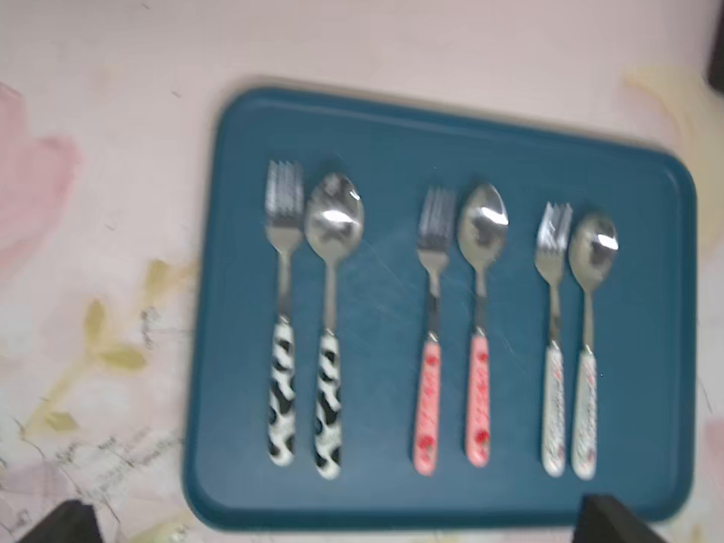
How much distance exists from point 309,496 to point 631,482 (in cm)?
24.6

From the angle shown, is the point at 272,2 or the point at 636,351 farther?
the point at 636,351

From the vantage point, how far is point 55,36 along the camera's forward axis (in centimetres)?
31.0

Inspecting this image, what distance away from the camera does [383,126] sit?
1.181ft

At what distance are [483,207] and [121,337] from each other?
0.258m

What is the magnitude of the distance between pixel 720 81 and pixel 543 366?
0.891ft

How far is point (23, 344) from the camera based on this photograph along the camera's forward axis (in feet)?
0.996

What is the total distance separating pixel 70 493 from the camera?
0.309 metres

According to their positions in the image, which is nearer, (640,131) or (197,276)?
(197,276)

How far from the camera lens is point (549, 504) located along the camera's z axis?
387 mm

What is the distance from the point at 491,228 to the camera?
368 millimetres

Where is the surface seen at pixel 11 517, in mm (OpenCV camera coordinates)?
(-209, 136, 301)

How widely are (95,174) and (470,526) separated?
339 millimetres

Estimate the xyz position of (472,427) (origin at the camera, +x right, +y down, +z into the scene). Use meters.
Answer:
(0.076, 0.100, 0.364)

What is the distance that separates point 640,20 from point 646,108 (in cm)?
6.9

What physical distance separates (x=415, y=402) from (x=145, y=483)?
182 millimetres

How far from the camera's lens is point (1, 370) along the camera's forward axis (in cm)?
30.0

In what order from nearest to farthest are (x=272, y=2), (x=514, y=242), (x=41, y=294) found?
(x=41, y=294) → (x=272, y=2) → (x=514, y=242)

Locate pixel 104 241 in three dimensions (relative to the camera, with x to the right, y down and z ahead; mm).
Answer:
(-165, -19, 317)

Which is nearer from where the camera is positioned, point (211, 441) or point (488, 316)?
point (211, 441)

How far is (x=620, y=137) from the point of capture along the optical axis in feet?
1.347

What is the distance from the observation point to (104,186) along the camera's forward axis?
31.7cm

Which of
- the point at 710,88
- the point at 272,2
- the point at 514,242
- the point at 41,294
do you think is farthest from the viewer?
the point at 710,88
